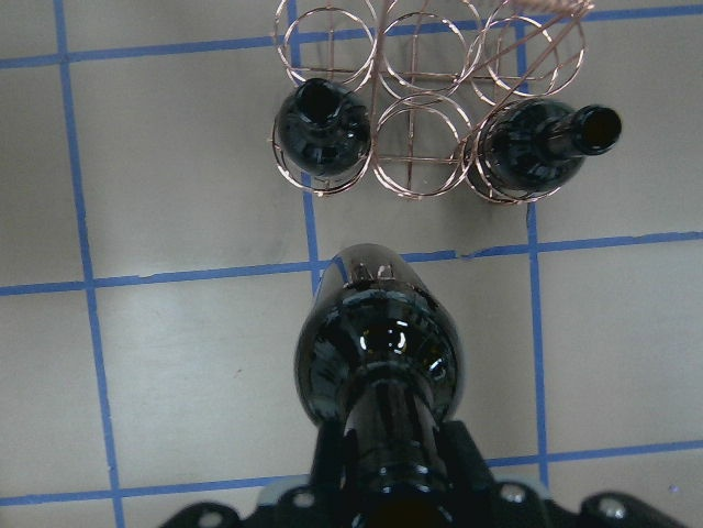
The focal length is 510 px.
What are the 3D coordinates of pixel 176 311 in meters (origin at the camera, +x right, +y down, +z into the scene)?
(-0.199, 0.056, 0.554)

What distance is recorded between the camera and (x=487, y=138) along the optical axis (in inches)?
16.84

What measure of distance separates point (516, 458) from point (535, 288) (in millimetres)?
194

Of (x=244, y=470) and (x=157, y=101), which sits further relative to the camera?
(x=244, y=470)

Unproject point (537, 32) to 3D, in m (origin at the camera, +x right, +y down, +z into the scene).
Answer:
(0.187, -0.238, 0.528)

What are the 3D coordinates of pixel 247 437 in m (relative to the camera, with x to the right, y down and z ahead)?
(-0.124, 0.197, 0.568)

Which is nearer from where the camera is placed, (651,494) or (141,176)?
(141,176)

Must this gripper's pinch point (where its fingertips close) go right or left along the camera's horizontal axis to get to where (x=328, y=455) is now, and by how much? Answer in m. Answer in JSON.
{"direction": "left", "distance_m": 0.019}

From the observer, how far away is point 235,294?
1.817 ft

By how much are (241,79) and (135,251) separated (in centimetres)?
21.5

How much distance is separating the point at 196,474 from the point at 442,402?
47.3cm

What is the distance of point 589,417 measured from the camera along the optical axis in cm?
57.1

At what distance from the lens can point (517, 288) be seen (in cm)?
55.7

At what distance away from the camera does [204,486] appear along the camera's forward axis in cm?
57.3

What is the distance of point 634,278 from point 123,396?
1.899ft

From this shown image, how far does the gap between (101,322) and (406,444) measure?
1.697 feet

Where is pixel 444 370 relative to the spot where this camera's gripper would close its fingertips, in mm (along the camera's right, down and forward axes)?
(23, -18, 37)

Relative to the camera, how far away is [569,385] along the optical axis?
56.7cm

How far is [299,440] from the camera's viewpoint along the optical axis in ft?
1.867

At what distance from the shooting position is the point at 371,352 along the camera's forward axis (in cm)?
18.7

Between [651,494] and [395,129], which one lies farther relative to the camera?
[651,494]

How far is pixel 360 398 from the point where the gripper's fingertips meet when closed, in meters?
0.019

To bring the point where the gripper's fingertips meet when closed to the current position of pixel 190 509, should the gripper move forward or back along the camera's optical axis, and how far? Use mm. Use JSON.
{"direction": "back", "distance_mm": 52}

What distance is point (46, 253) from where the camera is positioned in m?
0.547

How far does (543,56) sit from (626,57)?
9.0 centimetres
